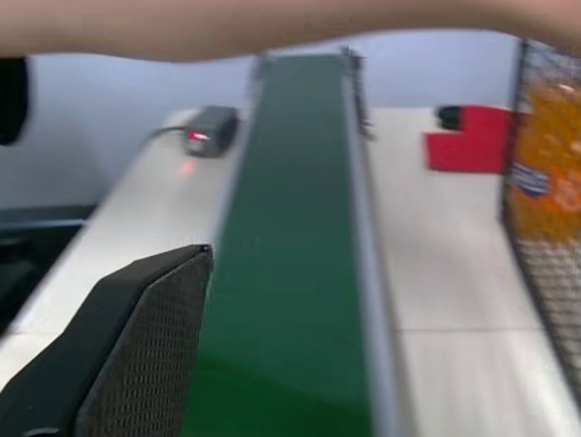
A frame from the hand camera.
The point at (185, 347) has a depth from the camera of 0.090 m.
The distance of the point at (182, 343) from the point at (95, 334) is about 0.022 m.
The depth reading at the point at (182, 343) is 0.089 m.
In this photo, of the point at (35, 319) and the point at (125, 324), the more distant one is the point at (35, 319).
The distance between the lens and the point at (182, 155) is 0.605 m.
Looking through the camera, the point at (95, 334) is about 0.069 m away.
